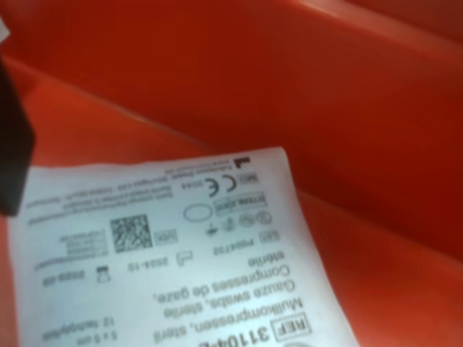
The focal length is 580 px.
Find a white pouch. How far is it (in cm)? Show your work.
Pixel: (184, 329)
Edges: (18, 324), (337, 302)
Size in pixels = √((337 − 18)² + (324 − 302)²) = 320 px
True size ≈ 6.6 cm
Distance from the camera = focal length × true size ÷ size in pixels = 580 × 6.6 ÷ 320 = 12.0 cm
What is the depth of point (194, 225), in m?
0.132
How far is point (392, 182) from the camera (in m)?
0.147
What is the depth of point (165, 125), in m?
0.175
